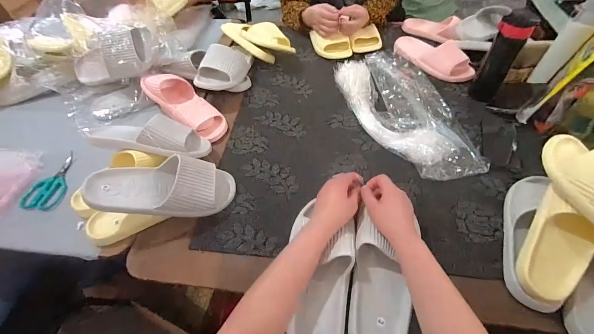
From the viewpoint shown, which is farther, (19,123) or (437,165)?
(19,123)

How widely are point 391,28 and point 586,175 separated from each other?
0.751 m

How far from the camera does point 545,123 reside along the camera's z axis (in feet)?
2.293

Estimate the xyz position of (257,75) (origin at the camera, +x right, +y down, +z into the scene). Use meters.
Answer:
(-0.121, -0.281, 0.900)

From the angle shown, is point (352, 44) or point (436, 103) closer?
point (436, 103)

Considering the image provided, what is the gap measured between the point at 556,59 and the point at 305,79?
2.124 feet

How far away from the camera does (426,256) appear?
433 millimetres

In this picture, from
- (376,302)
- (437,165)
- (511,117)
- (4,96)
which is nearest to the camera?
(376,302)

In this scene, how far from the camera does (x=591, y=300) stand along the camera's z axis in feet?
1.509

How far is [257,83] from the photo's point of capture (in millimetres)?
871

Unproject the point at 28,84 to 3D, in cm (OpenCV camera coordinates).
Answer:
(-77.2, -23.8, 84.7)

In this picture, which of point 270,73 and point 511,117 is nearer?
point 511,117

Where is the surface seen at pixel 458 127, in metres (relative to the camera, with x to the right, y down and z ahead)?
(0.397, -0.097, 0.718)

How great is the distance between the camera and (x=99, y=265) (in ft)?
3.459

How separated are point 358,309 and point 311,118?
466 millimetres

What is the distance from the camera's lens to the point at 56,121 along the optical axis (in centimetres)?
84.5

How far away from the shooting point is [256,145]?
0.718 meters

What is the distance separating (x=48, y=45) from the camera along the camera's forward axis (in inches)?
32.69

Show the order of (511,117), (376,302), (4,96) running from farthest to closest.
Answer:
1. (4,96)
2. (511,117)
3. (376,302)

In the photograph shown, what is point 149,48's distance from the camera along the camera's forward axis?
2.544 ft

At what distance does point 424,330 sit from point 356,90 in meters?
0.573

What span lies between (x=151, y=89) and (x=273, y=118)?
32.0 cm

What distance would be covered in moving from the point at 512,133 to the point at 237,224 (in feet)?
2.318
